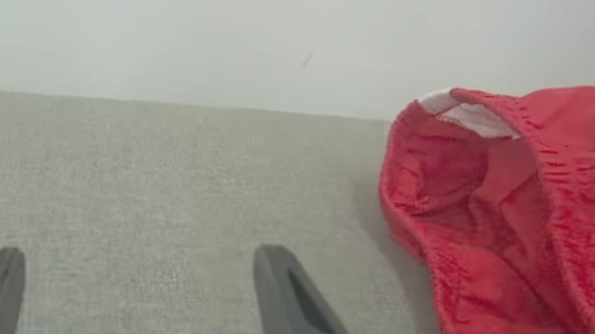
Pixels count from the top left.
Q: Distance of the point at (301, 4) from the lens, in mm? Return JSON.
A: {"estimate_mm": 622}
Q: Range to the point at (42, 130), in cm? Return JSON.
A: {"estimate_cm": 34.1}
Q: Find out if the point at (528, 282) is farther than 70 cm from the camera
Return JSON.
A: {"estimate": false}
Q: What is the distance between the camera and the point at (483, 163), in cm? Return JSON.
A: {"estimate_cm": 33.4}
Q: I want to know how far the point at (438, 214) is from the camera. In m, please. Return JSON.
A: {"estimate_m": 0.338}
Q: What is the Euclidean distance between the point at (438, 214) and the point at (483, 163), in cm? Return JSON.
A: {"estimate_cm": 3.4}
